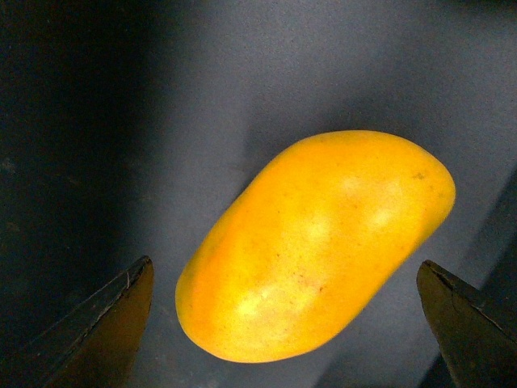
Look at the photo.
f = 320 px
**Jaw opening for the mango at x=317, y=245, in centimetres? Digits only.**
5.7

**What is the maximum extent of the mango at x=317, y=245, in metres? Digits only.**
0.102

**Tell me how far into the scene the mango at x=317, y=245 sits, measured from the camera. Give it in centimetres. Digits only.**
9.6

